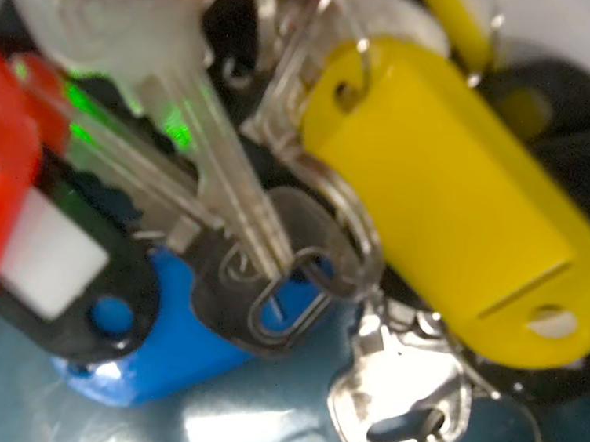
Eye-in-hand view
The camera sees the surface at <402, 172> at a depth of 2.5 inches.
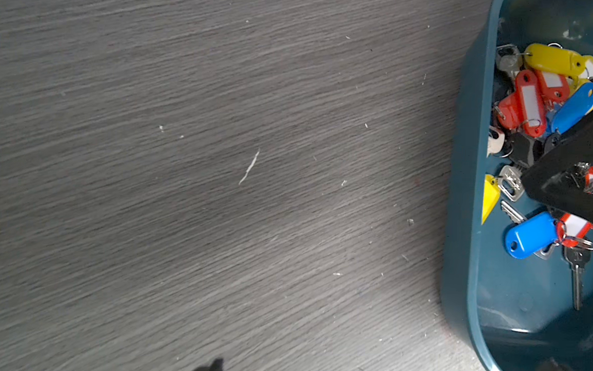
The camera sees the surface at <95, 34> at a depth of 9.7 inches.
